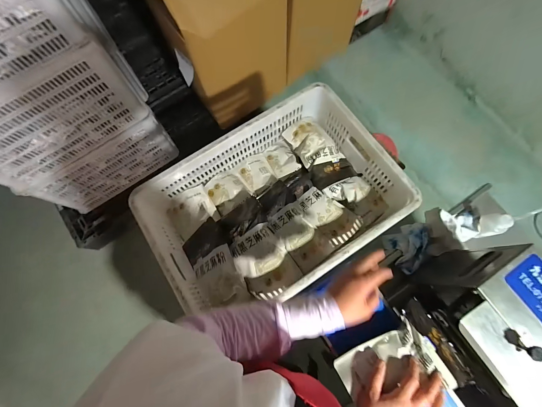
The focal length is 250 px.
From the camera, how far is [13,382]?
1176 mm

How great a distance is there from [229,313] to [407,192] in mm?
510

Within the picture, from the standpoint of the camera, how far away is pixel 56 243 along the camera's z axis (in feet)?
4.662

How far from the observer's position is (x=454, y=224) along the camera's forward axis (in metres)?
0.616

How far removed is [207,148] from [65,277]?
1245mm

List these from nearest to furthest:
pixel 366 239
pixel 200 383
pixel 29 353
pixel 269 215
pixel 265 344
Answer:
pixel 200 383, pixel 265 344, pixel 366 239, pixel 269 215, pixel 29 353

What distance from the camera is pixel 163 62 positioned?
1.542 meters

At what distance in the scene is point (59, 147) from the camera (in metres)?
0.911

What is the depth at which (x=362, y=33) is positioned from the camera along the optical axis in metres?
1.766

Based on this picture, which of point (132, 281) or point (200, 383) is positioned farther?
point (132, 281)

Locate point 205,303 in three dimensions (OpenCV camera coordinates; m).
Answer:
(-0.170, 0.259, 0.654)

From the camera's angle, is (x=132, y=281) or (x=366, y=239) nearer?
(x=366, y=239)

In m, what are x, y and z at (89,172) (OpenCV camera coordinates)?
(-0.788, -0.133, 1.093)

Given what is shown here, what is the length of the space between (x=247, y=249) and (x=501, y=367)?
50.9 cm

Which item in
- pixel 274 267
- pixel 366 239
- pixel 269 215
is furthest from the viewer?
pixel 269 215

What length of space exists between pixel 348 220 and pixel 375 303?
28.7 cm

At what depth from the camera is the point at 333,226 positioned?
0.681 m

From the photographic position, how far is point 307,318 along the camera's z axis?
1.286 feet

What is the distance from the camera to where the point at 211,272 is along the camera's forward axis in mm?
633

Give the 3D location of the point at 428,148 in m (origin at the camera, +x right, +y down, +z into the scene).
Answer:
(1.053, -0.366, 1.680)

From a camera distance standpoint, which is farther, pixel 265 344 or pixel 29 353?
pixel 29 353

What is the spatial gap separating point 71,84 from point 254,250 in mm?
754

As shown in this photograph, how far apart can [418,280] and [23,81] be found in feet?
3.785
